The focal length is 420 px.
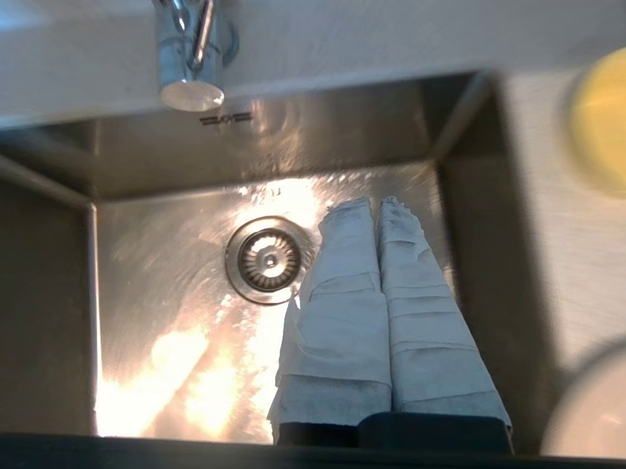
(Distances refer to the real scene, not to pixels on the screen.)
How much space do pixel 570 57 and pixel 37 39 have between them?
1.467 feet

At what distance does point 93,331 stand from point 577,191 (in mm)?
563

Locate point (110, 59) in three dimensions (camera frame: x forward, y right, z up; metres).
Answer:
(0.355, -0.168, 0.146)

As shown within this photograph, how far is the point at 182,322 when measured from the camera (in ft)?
1.796

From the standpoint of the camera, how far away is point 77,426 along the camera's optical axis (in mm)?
495

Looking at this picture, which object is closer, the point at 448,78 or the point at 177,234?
the point at 448,78

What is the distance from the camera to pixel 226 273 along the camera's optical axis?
0.553 metres

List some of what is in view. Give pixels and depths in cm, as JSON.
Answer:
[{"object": "sink", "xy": [186, 274], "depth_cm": 55.6}]

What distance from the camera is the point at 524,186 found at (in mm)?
330

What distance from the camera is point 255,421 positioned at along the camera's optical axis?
1.708ft

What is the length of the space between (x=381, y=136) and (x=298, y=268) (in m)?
0.197

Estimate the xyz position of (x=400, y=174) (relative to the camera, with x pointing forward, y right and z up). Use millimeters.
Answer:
(545, 114, 79)

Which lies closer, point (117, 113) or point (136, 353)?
point (117, 113)

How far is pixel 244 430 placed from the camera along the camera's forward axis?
20.43 inches

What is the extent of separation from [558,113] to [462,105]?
9.1cm

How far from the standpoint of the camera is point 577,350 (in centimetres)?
30.8

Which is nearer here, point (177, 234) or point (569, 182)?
point (569, 182)

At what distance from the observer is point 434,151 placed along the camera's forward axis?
50.7 centimetres
